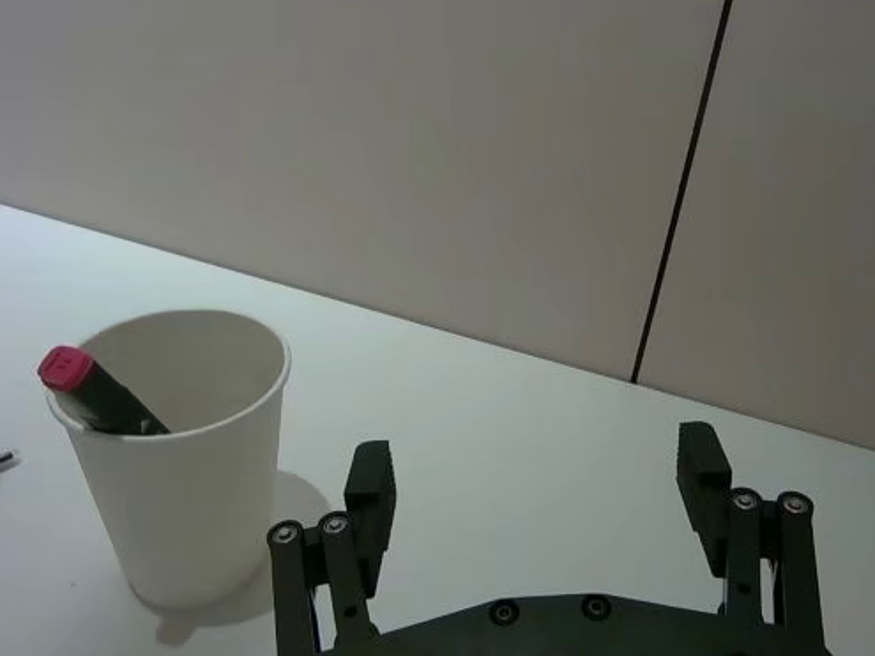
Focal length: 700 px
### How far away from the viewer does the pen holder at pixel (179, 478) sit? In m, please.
Depth: 0.316 meters.

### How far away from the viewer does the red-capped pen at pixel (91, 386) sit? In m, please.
Depth: 0.280 meters.

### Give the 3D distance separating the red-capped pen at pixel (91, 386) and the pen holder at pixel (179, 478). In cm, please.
approx 6.4 centimeters

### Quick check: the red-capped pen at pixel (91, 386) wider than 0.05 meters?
No.

